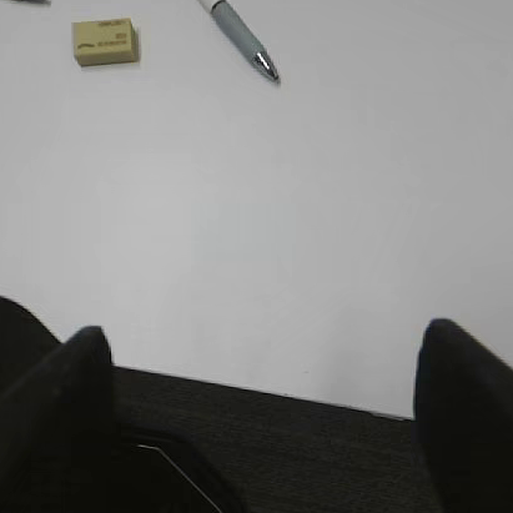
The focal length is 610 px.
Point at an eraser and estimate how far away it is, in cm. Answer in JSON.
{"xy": [105, 41], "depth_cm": 33.3}
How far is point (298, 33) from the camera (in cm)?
34.5
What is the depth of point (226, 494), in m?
0.914
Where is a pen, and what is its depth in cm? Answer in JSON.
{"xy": [244, 41], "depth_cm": 33.5}
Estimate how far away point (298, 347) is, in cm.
30.0
